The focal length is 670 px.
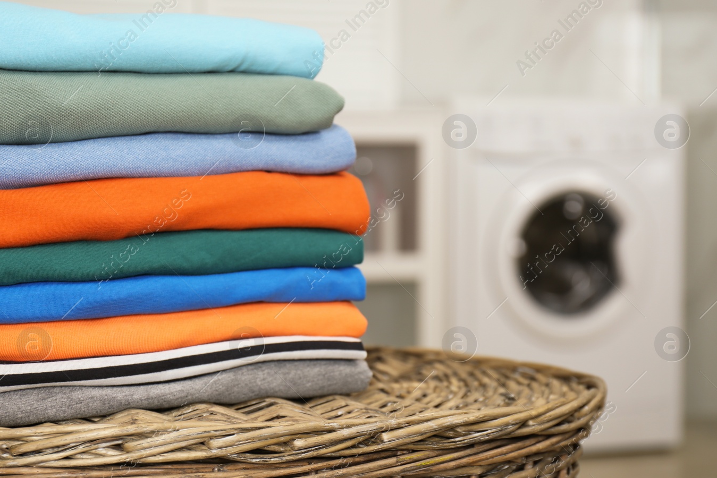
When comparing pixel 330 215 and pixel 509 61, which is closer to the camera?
pixel 330 215

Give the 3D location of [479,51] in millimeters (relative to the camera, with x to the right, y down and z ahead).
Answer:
(439, -684, 2450)

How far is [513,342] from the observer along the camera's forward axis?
1851 millimetres

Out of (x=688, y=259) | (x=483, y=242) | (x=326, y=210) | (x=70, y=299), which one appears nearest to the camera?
(x=70, y=299)

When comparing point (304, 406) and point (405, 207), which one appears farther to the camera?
point (405, 207)

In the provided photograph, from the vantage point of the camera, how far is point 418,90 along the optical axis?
2.40 meters

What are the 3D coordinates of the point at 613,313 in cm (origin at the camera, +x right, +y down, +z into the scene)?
(72, 21, 189)

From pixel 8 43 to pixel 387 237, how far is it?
5.16ft

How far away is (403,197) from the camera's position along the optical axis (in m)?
2.04

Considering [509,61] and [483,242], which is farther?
[509,61]

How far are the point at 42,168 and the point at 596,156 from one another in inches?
65.7

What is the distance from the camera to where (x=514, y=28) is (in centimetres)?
247

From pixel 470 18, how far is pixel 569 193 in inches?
34.6

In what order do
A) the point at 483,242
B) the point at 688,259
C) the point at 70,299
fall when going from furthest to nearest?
the point at 688,259, the point at 483,242, the point at 70,299

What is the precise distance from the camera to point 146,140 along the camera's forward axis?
0.55 meters

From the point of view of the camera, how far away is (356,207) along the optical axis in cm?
63

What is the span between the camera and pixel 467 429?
445mm

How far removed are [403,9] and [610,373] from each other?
1390mm

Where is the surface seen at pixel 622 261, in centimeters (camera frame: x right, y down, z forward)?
(74, 6, 189)

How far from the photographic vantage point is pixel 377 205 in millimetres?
2063

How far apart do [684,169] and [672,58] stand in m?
0.41

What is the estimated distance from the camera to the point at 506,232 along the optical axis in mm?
1815

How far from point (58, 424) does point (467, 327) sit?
4.78ft
